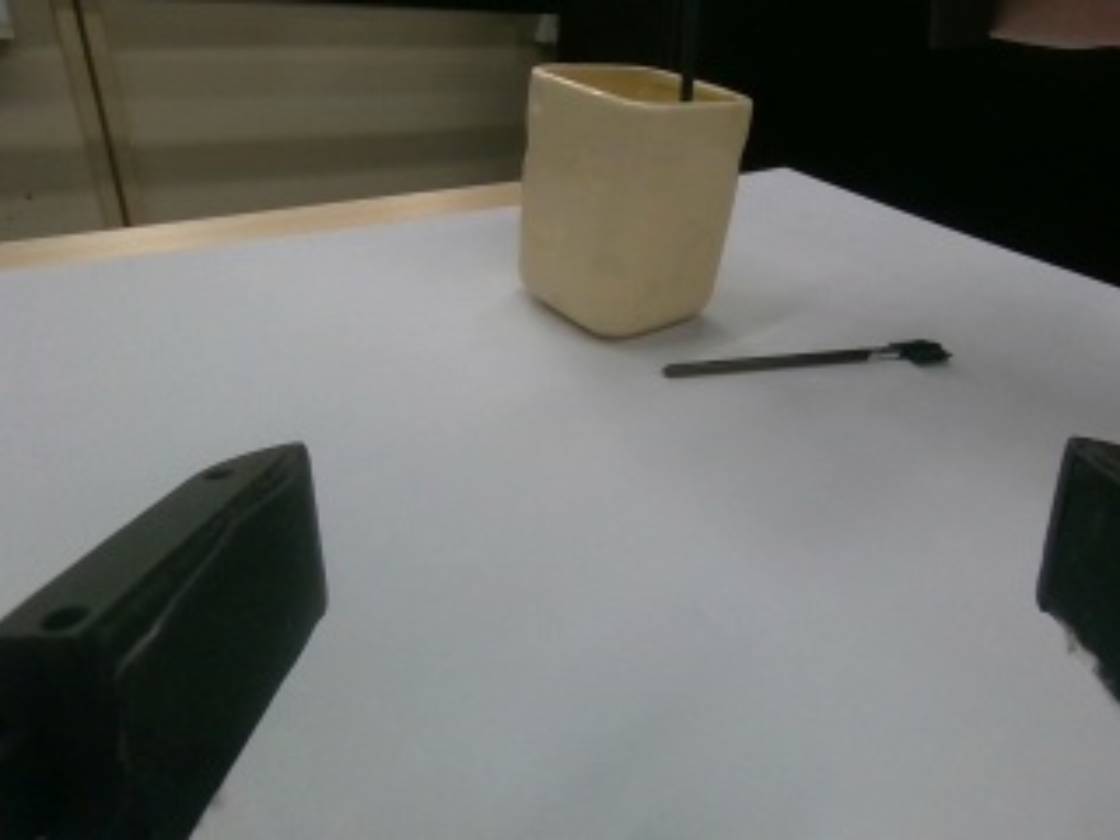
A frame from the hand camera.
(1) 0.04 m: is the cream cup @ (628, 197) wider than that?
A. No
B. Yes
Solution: B
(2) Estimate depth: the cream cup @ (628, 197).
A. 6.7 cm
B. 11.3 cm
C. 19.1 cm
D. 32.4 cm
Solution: D
